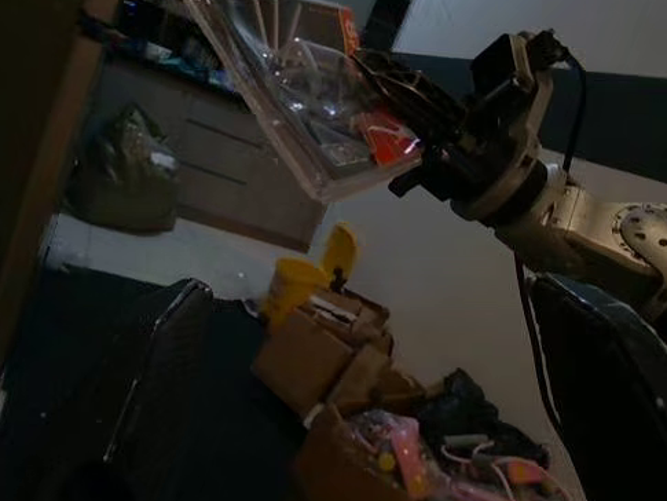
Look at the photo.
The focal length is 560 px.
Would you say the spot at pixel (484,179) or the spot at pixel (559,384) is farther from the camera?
spot at pixel (484,179)

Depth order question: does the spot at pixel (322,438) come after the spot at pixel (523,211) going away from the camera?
yes

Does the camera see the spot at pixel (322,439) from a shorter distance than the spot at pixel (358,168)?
no

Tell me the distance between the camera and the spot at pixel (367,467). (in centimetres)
95.1

